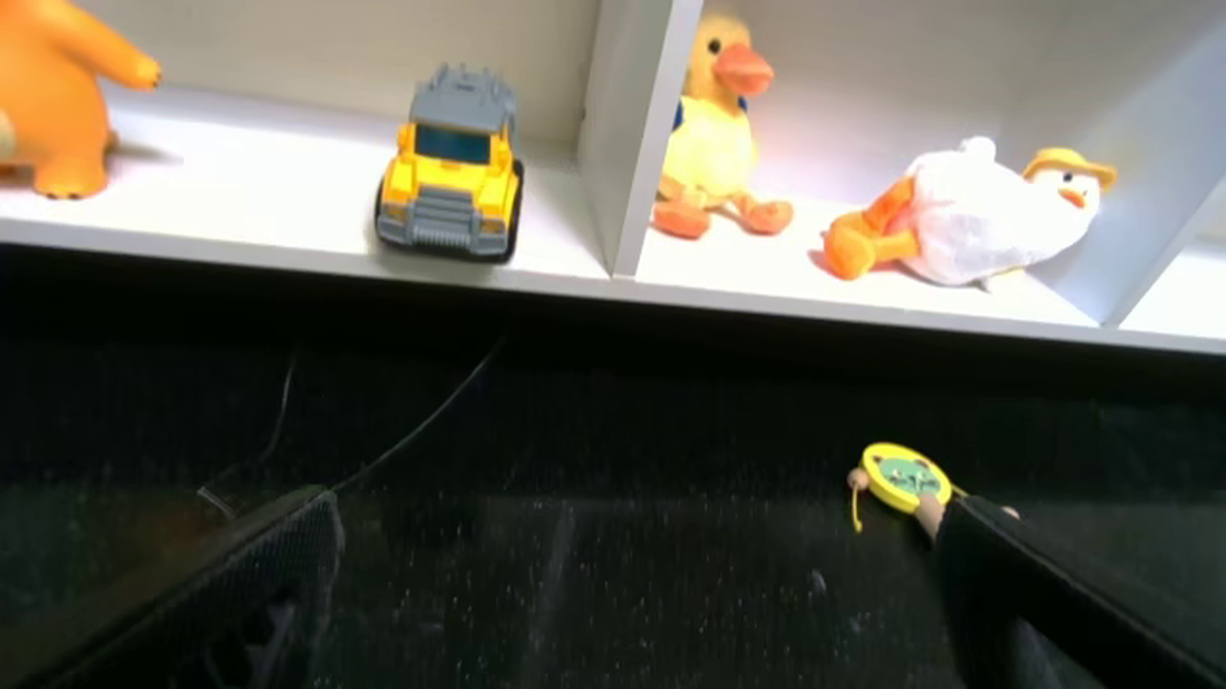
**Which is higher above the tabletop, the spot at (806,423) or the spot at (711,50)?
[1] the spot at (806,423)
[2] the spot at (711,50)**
2

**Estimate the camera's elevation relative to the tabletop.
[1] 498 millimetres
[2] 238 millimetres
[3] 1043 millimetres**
2

